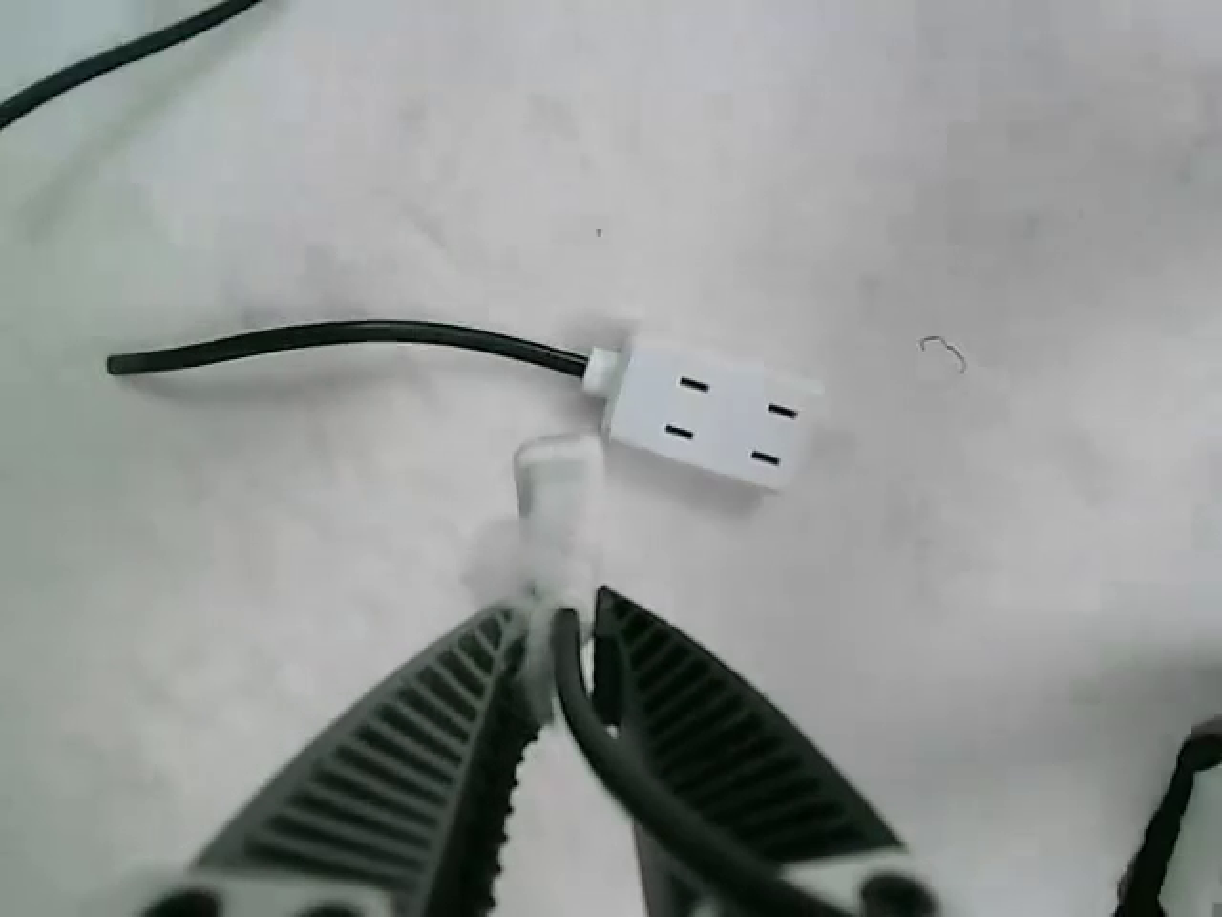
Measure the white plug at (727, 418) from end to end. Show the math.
Real size ≈ 6.1 cm
Endpoints: (582, 382), (810, 439)
Apparent size = √((810 - 582)² + (439 - 382)²) = 235 px
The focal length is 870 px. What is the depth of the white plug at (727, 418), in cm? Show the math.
Depth = focal length × real size / apparent size = 870 × 6.1 / 235 = 22.6 cm
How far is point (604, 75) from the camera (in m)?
0.197
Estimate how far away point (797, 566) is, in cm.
23.9
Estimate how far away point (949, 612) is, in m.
0.243
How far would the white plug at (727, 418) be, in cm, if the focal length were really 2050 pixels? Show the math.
Depth = focal length × real size / apparent size = 2050 × 6.1 / 235 = 53.2 cm
